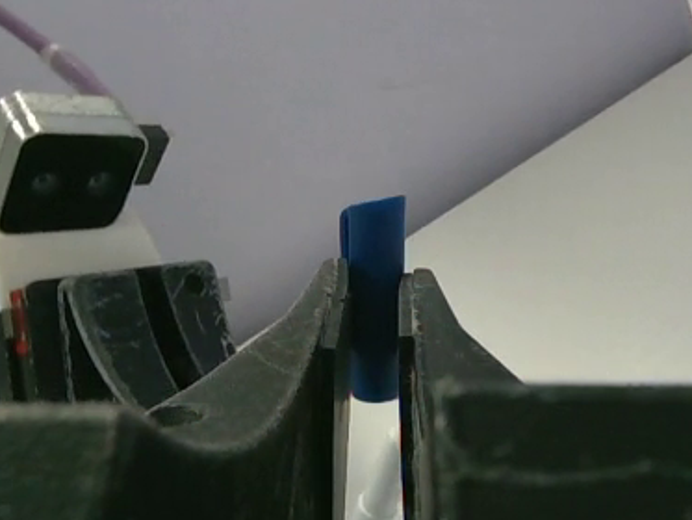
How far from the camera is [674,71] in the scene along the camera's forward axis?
2.626 feet

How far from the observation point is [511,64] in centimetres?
81.9

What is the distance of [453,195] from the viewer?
2.829ft

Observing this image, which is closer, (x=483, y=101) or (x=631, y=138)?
(x=631, y=138)

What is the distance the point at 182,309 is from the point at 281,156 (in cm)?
55.5

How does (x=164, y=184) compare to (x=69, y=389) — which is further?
(x=164, y=184)

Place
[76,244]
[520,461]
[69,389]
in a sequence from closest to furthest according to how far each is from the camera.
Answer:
[520,461], [69,389], [76,244]

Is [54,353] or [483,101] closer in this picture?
[54,353]

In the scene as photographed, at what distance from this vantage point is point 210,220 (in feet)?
2.613

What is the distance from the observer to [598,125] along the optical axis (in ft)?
2.608

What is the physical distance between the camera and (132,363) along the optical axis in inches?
9.16

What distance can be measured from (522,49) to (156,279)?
0.674 metres

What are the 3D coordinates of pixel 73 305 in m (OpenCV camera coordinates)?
(-0.082, 0.013, 0.231)

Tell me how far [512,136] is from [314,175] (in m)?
0.245

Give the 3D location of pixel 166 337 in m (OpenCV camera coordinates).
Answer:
(-0.057, 0.024, 0.243)

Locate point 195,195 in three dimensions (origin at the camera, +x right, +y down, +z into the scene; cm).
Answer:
(-15.7, -6.9, 78.2)

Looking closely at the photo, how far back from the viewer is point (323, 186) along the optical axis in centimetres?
81.6

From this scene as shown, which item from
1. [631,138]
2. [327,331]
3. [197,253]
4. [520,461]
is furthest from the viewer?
[197,253]

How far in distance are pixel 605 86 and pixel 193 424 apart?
88.8 cm

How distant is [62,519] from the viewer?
0.116ft

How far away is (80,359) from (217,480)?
19.6 cm

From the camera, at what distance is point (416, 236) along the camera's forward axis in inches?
31.68

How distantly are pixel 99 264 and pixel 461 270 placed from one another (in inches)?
19.40
